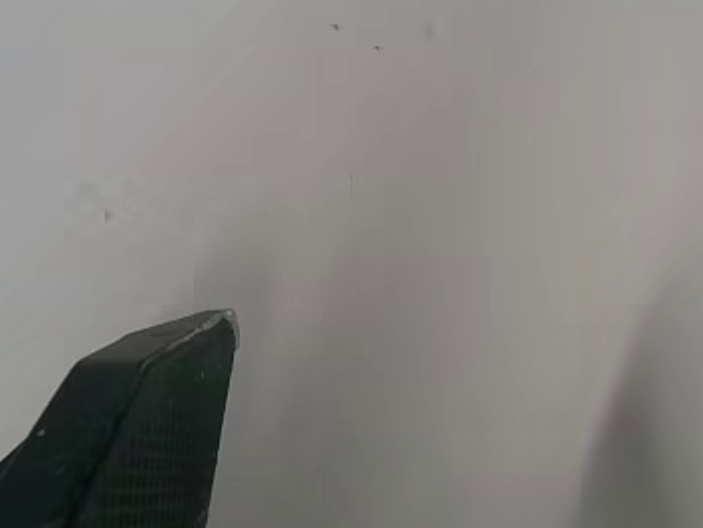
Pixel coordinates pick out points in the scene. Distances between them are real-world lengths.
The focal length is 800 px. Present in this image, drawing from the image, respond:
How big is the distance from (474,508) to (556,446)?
1.7 centimetres

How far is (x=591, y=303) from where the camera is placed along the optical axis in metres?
0.133

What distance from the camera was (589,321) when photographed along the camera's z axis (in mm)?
132

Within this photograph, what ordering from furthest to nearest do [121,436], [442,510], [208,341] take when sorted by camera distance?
[442,510] → [208,341] → [121,436]

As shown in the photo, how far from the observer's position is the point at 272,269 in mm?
134

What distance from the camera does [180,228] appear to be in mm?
137

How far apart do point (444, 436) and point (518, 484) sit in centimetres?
1.4

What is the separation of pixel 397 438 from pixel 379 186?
1.76 inches

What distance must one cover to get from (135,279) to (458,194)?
0.056 meters

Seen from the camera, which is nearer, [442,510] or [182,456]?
[182,456]

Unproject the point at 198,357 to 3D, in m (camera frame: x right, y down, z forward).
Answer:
(-0.017, 0.010, 0.090)

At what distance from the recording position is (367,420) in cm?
12.4

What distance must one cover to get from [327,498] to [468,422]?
2.5 centimetres

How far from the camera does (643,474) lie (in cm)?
12.1

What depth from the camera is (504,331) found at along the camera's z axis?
13.1 centimetres

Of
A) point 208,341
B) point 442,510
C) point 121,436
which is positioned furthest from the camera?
point 442,510

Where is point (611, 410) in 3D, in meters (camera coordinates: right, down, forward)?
(0.042, 0.024, 0.126)

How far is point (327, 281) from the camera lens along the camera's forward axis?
0.440 ft

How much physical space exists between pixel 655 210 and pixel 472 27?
0.167ft

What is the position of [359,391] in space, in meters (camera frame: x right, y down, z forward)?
(0.001, 0.020, 0.126)

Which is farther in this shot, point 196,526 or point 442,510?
point 442,510

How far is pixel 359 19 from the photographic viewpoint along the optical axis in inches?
6.07

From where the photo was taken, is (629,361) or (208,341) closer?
(208,341)
